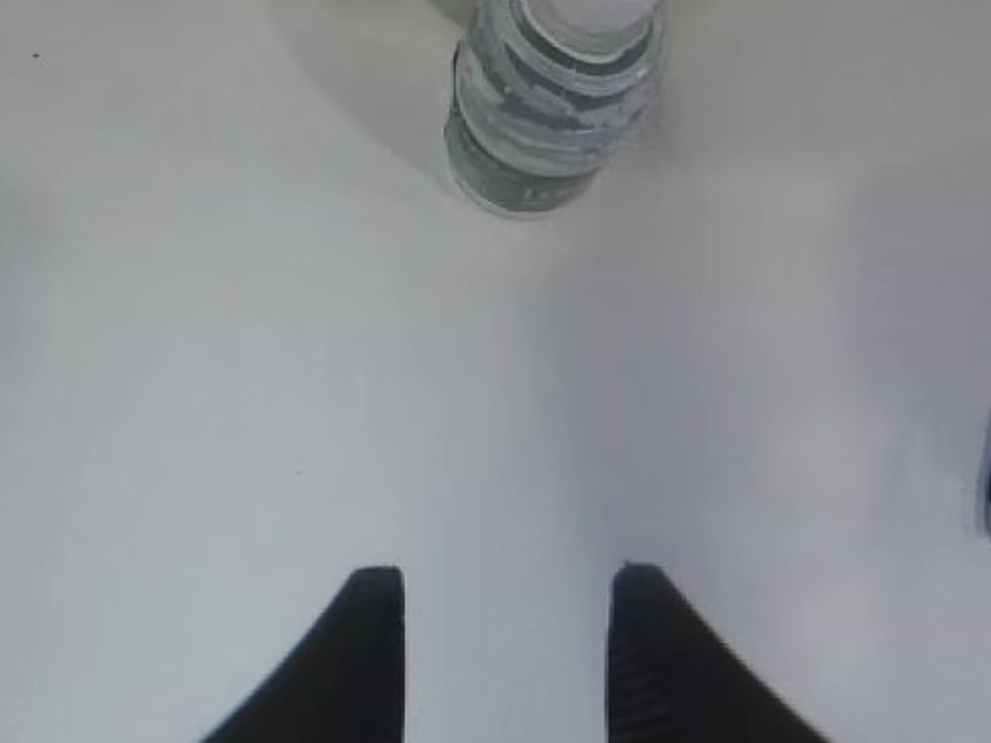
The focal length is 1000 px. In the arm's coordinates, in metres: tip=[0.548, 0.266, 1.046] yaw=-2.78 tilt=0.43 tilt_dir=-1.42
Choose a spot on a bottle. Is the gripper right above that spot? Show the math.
Bottle: pixel (558, 53)
Spot straight below the gripper: (431, 502)
Offset right in the picture ≈ 0.026 m
Offset up in the picture ≈ 0.125 m
Picture right, in the arm's axes = (cos(yaw), sin(yaw)) = (cos(-2.78), sin(-2.78)) = (-0.935, -0.354)
Picture up, in the arm's axes = (-sin(yaw), cos(yaw)) = (0.354, -0.935)
Move = offset right × picture right + offset up × picture up = 0.026 × (-0.935, -0.354) + 0.125 × (0.354, -0.935) = (0.020, -0.126) m
Target = tip + move = (0.548, 0.266) + (0.020, -0.126) = (0.568, 0.140) m
Length of the move = √(0.020² + (-0.126)²) = 0.128 m
Lined up (within 0.02 m)? 0.128 ≥ 0.02, so no
